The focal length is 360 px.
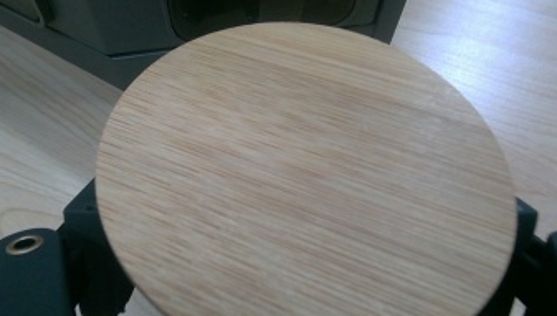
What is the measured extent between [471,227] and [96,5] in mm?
144

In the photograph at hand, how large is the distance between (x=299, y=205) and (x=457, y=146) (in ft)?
0.113

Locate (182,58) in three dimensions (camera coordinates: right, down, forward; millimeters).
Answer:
(-22, -23, 82)

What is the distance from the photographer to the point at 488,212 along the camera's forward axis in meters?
0.067

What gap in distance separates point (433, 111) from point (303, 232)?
1.55 inches

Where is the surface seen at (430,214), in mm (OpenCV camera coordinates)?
(26, 10, 66)

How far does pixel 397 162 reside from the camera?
7.0 centimetres

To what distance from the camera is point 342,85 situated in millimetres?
80

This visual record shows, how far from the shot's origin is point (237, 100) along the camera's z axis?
0.076 meters

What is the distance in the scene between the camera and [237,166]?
0.068m

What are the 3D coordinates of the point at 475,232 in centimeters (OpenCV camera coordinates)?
(3.3, 1.3, 6.5)

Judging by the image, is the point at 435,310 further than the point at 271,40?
No

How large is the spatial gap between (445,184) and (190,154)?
4.8 cm

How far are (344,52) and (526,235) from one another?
0.054m

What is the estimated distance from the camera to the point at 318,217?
0.064m

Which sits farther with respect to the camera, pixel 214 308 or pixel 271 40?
pixel 271 40

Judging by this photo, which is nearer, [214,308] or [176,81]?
[214,308]

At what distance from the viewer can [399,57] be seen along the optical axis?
85 millimetres

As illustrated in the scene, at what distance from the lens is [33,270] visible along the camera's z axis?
6.0 cm

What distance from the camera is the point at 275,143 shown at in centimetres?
7.1

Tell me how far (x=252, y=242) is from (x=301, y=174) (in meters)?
0.016
